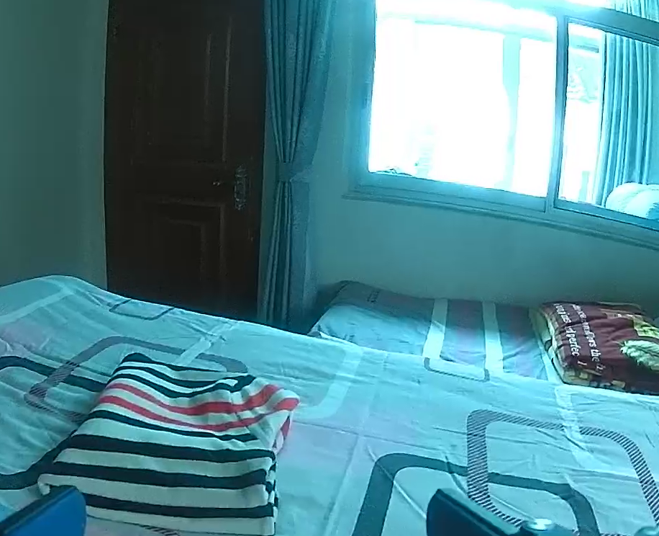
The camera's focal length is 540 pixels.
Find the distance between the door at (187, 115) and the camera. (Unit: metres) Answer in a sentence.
I'd say 2.3 metres.
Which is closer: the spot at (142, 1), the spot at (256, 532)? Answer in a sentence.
The spot at (256, 532) is closer.
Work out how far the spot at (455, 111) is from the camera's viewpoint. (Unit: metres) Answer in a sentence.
It's about 2.2 metres away.
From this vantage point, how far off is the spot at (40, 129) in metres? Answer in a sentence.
Its depth is about 2.1 metres.
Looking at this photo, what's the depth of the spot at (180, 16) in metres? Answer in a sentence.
Its depth is about 2.3 metres.
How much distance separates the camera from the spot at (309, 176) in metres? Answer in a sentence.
It's about 2.2 metres away.
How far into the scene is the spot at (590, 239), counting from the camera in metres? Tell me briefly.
Somewhere near 2.1 metres.
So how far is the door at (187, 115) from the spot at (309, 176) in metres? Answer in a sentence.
I get 0.7 metres.
